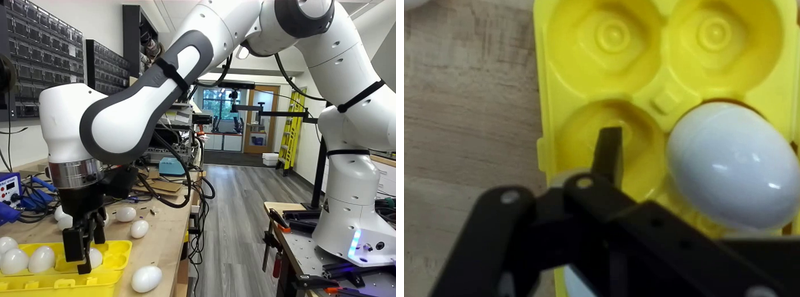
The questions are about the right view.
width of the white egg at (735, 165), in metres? The real width of the white egg at (735, 165) is roughly 0.055 m.
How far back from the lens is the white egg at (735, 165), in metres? From the lens, the white egg at (735, 165) is about 0.151 m away.
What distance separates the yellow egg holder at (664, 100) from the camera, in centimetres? From the viewpoint of this photo, the yellow egg holder at (664, 100) is 16.7 cm away.
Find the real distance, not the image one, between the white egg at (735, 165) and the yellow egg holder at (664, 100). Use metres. The yellow egg holder at (664, 100) lies at a distance from the white egg at (735, 165) of about 0.038 m.
